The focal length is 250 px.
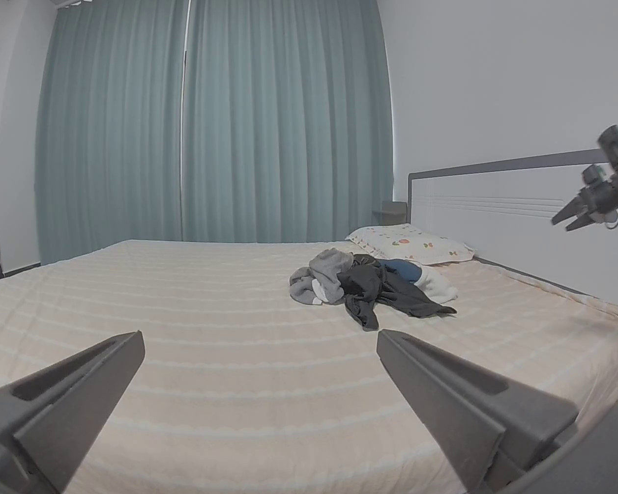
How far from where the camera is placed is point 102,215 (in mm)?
1724

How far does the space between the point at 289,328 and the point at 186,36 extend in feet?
7.63

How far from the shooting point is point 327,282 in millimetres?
763

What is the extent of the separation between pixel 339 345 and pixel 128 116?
2247 mm

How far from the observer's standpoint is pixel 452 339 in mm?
546

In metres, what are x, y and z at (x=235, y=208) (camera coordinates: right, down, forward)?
(-0.556, -0.292, 1.877)

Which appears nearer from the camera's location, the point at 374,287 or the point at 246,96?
the point at 374,287

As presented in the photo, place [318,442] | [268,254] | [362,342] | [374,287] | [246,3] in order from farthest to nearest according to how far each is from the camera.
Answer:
[246,3] > [268,254] > [374,287] > [362,342] > [318,442]

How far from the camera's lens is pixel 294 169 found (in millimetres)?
1881

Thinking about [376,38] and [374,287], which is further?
[376,38]

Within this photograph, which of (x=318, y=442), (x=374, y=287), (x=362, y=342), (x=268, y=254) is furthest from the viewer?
(x=268, y=254)

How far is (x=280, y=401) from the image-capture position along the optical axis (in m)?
0.38

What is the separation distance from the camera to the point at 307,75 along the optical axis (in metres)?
1.74

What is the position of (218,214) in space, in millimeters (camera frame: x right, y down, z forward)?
(-693, -242, 1868)

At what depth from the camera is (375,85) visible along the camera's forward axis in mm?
1844

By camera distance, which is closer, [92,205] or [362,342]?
[362,342]

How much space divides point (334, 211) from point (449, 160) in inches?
36.81

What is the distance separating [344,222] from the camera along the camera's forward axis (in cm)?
204.5

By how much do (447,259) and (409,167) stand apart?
881mm

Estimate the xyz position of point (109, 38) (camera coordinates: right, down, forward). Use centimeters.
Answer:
(-174.4, -189.1, 136.6)

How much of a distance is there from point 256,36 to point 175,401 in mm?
2336

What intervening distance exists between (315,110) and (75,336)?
1980mm

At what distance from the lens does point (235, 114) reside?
172.4 centimetres
